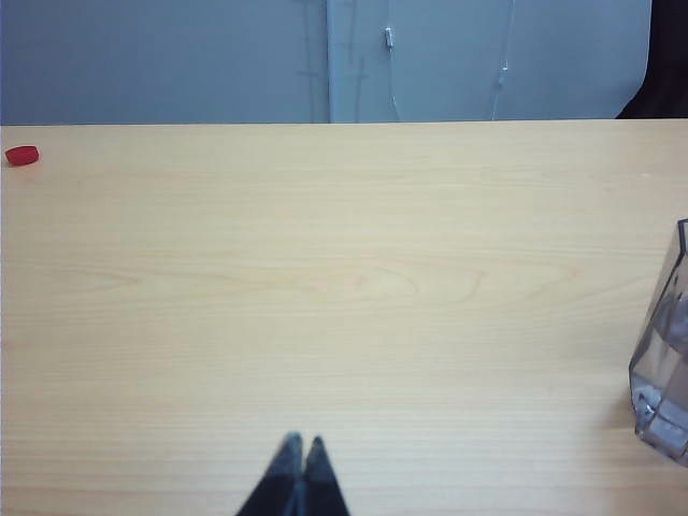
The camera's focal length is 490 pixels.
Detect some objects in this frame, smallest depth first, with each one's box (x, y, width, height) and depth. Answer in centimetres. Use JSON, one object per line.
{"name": "clear glass cup", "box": [629, 219, 59, 246], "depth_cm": 22.3}
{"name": "red bottle cap", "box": [5, 145, 34, 21], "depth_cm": 56.7}

